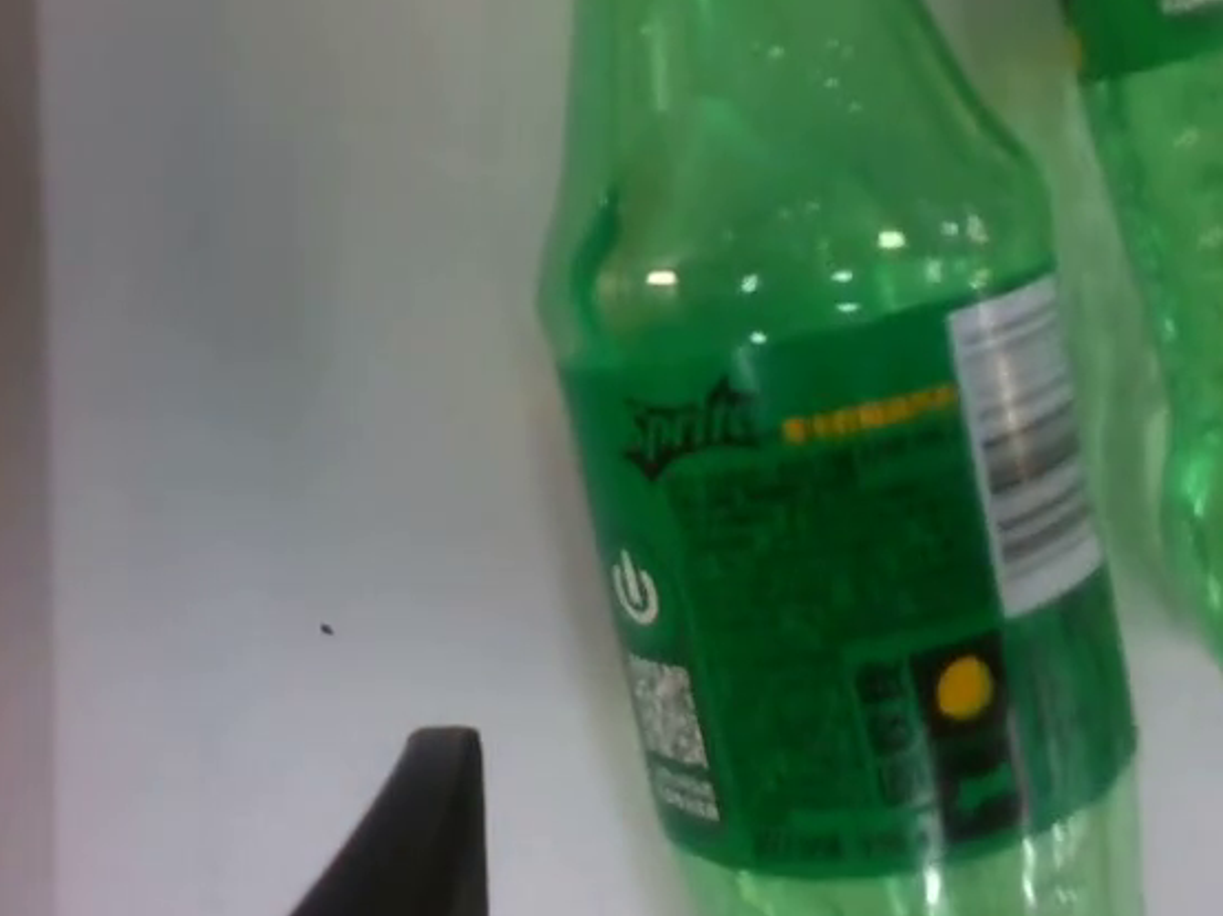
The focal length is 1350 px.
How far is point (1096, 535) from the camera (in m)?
0.150
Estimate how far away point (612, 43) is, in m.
0.181
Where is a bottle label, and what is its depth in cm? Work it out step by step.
Position in the image: (857, 583)
Edges: (810, 339), (912, 867)
Size in pixels = √((912 - 810)² + (867 - 339)²) = 538 px
Physical size ≈ 5.7 cm
Distance from the camera = focal length · physical size / size in pixels = 1350 · 5.7 / 538 = 14.3 cm
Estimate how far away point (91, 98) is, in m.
0.173
